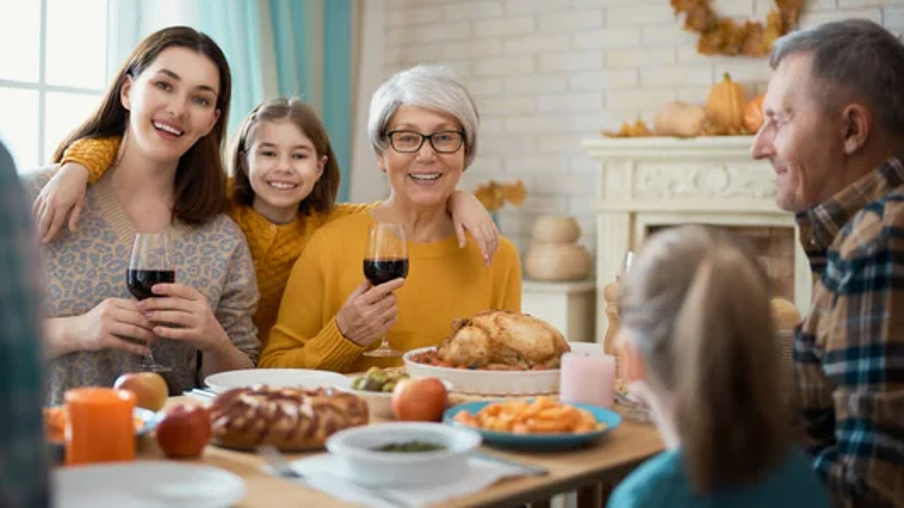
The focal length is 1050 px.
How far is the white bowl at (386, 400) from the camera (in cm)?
179.4
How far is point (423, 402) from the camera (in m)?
1.705
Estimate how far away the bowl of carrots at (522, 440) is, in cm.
159.6
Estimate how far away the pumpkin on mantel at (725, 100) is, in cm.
449.2
